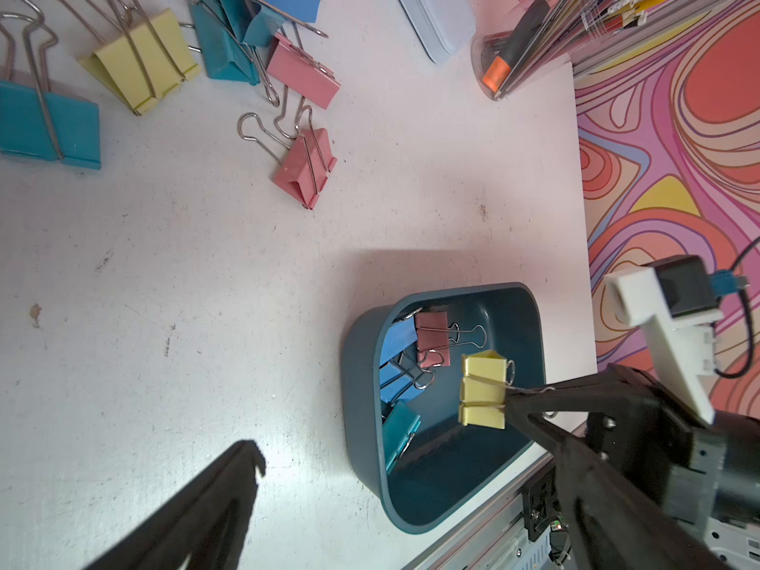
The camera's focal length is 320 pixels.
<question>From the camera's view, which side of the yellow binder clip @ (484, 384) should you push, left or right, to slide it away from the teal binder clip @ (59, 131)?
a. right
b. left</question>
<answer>b</answer>
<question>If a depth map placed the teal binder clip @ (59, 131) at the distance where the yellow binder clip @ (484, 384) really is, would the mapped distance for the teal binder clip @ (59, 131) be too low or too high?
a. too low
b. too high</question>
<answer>b</answer>
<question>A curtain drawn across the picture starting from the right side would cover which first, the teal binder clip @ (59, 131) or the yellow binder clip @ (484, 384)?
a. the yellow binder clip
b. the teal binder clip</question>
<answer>a</answer>
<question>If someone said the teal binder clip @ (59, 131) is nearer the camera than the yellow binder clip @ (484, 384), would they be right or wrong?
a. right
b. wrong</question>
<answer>a</answer>
